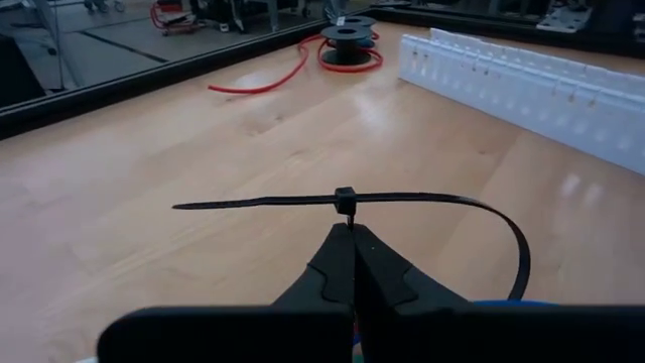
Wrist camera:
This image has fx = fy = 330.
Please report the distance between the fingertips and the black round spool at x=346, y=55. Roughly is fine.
Around 370 millimeters
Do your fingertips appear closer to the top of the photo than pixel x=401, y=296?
Yes
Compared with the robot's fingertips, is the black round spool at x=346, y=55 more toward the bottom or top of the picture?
Top
